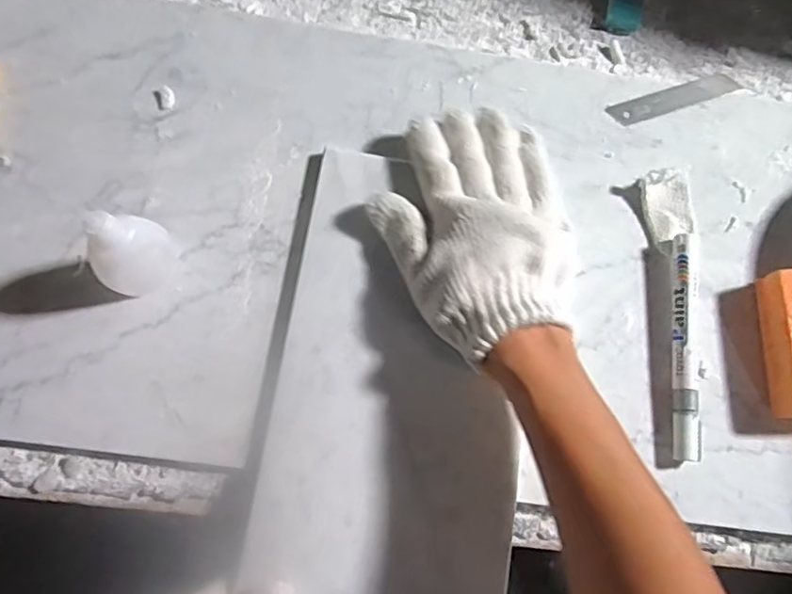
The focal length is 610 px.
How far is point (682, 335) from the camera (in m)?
0.38
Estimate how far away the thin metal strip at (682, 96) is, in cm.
44.2
